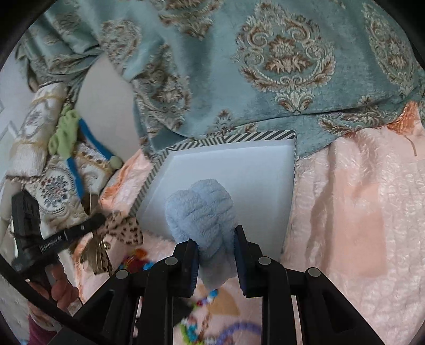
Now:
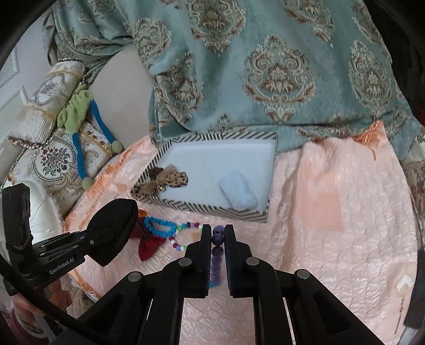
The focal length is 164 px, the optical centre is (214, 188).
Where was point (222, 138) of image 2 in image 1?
[225, 142]
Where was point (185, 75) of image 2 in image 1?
[166, 72]
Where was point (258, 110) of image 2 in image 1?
[265, 99]
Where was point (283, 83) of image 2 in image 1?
[291, 60]
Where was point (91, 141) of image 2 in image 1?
[88, 162]
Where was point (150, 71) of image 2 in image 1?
[125, 77]
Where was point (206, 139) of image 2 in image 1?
[205, 145]
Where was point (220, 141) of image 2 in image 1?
[222, 146]
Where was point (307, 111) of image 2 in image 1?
[329, 94]
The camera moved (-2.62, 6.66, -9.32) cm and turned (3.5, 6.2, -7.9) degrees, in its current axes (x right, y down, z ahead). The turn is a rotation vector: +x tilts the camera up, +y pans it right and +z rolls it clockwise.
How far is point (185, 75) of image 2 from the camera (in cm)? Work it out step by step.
In image 1: (166, 72)
Lens distortion: too large to triangulate
Depth by eye: about 44.4 cm
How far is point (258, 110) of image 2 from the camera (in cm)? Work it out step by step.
In image 1: (265, 99)
Lens distortion: too large to triangulate
Depth by eye: about 40.3 cm
